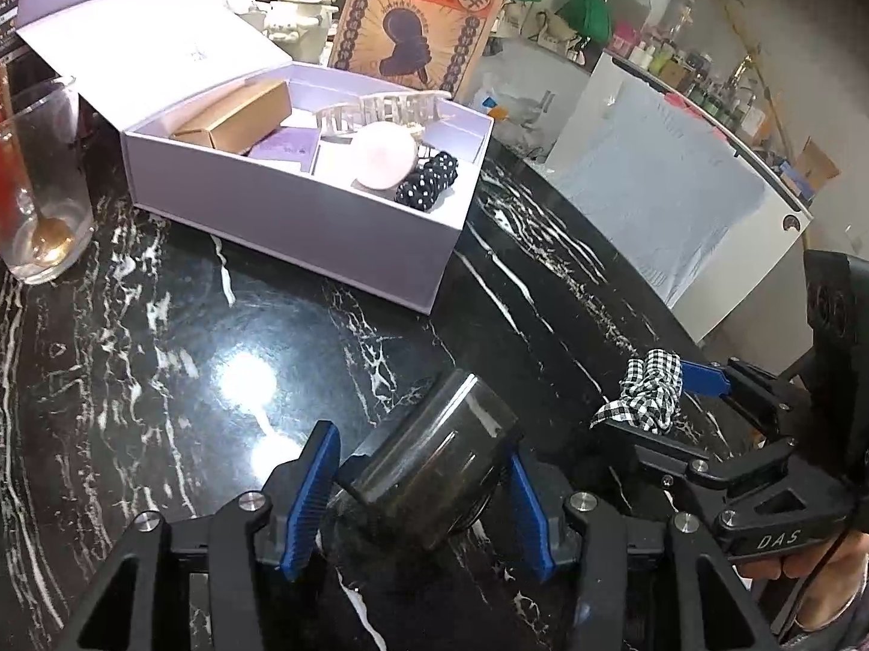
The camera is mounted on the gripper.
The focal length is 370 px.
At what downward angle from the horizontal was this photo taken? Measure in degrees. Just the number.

47

